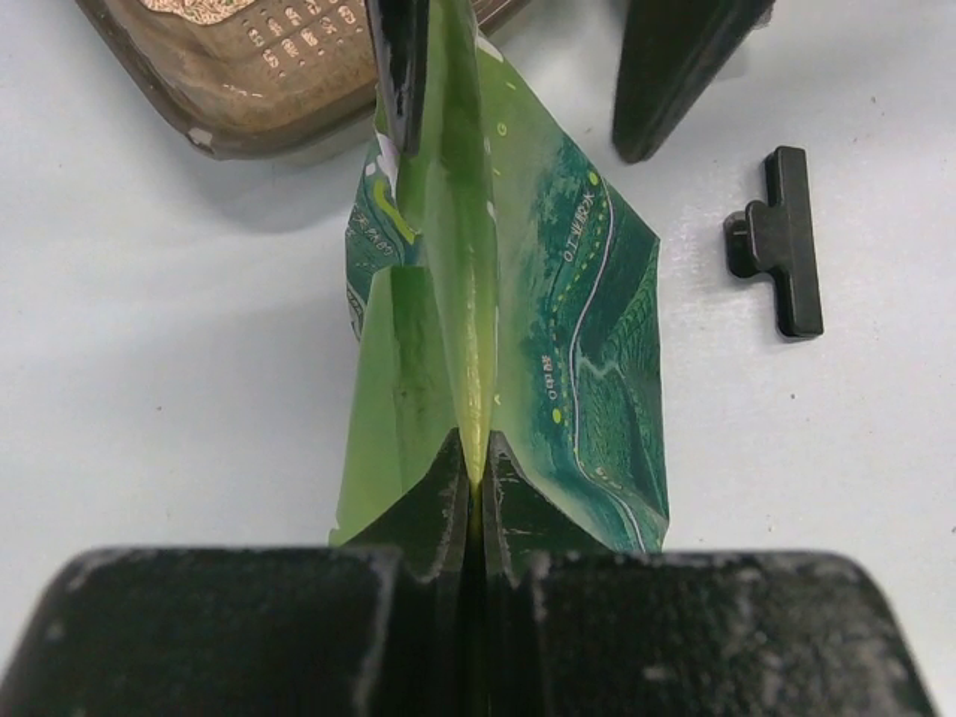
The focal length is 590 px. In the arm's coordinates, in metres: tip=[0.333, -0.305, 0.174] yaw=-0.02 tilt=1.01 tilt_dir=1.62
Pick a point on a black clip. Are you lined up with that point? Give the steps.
Black clip: at (768, 235)
Where the gripper would land if lowered straight down: (511, 435)
Error right in the image ≈ 0.134 m
Error up in the image ≈ 0.101 m
Image right, in the arm's axes = (cos(yaw), sin(yaw)) = (cos(-0.02), sin(-0.02)) = (1.000, -0.020)
Image up, in the arm's axes = (-sin(yaw), cos(yaw)) = (0.020, 1.000)
Move = error right × image right + error up × image up = 0.134 × (1.000, -0.020) + 0.101 × (0.020, 1.000) = (0.136, 0.098) m
Target = tip + move = (0.333, -0.305) + (0.136, 0.098) = (0.469, -0.207) m
Length of the move = √(0.136² + 0.098²) = 0.168 m
Lined up (within 0.02 m)? 0.168 ≥ 0.02, so no
